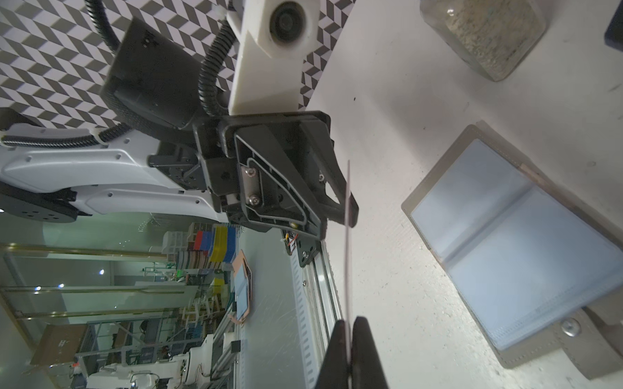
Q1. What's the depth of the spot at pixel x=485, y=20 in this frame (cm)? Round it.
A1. 15 centimetres

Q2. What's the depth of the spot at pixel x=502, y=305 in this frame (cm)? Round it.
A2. 15 centimetres

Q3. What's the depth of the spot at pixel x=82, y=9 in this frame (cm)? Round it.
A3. 50 centimetres

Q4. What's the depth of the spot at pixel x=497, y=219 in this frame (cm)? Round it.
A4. 16 centimetres

